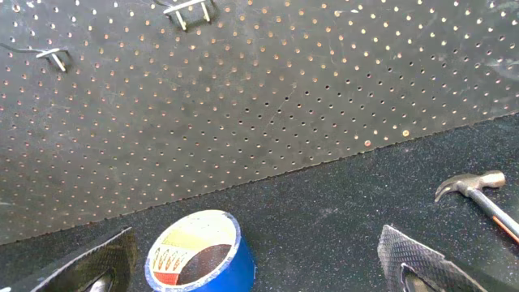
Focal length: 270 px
Input: After spinning the image a half circle, would the hammer at (467, 183) lie left or right of centre?
Output: Left
Input: In the camera's view, should the gripper head left or right to get from the metal hook at (45, 53) to the blue tape roll at (231, 278)?
Output: Right
Input: Reading the picture as a north-up map, is the hammer at (467, 183) further north than the metal hook at (45, 53)?
Output: No
Input: Gripper yanks the hammer at (467, 183) sideways, camera view: which way does it go, left or right?
Output: Left
Input: If this photo were rotated 180 degrees, which side would the metal hook at (45, 53) be on, right or left?
Output: Right
Input: With y measured downward from the top of the image, whose center has the lower y number, the blue tape roll at (231, 278) or the metal hook at (45, 53)?
Output: The metal hook
